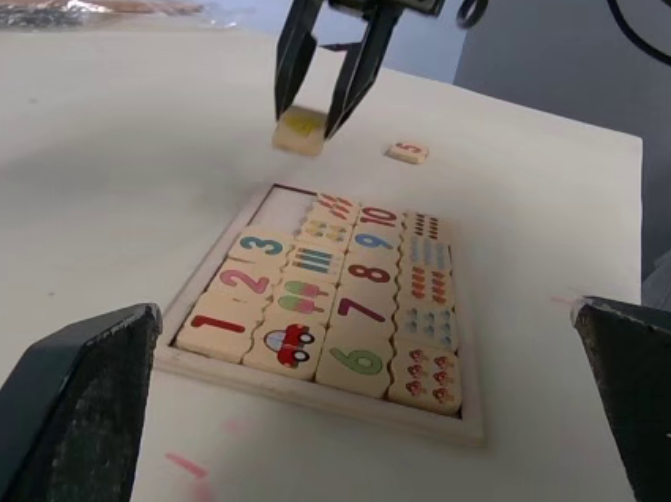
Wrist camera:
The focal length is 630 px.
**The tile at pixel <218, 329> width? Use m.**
0.028 m

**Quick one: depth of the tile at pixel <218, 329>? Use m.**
0.266 m

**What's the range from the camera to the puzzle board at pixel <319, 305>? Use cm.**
29.4 cm

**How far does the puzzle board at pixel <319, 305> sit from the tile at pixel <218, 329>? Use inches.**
2.1 in

